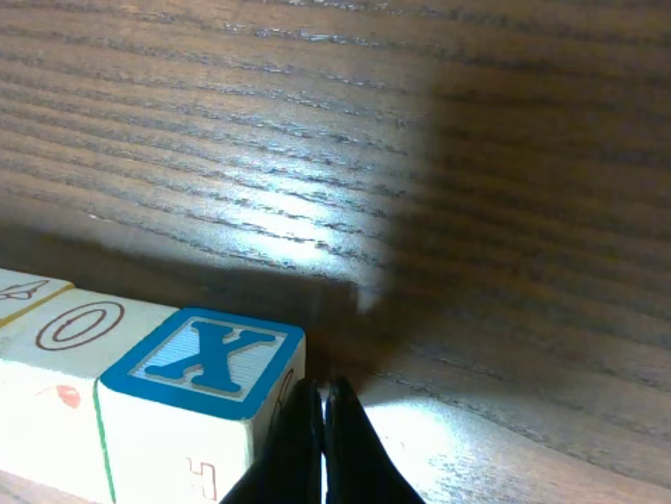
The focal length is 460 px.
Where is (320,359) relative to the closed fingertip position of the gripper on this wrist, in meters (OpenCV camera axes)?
(0.001, -0.012, 0.003)

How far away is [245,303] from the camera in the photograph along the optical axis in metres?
0.10

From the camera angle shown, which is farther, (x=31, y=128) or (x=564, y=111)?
(x=31, y=128)

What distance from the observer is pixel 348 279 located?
0.293 ft

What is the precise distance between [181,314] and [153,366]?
18 millimetres

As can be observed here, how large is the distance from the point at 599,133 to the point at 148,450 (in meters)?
0.09

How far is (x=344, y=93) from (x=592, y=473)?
87 mm

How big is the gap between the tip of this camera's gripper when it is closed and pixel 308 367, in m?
0.01

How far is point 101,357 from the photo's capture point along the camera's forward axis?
8.4 cm

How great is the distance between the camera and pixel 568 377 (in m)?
0.09

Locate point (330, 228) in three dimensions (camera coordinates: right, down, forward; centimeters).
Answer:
(-0.1, -0.4, 8.7)

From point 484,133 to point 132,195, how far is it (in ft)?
0.23

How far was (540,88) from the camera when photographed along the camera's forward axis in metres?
0.07

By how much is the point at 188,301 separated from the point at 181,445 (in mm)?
34

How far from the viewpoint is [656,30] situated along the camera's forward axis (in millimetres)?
65

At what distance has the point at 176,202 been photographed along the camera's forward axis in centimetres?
9.3

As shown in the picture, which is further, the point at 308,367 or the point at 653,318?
the point at 308,367

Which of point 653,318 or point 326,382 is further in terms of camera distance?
point 326,382

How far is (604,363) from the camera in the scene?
8.2 centimetres

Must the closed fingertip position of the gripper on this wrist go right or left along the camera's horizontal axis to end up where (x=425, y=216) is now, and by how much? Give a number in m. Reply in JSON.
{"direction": "right", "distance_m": 0.020}

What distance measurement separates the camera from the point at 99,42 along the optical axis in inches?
3.36

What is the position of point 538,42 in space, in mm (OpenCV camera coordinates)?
(30, -31, 68)

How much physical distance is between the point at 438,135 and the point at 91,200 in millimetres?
75

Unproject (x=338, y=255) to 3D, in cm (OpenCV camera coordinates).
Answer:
(0.1, 0.1, 8.8)
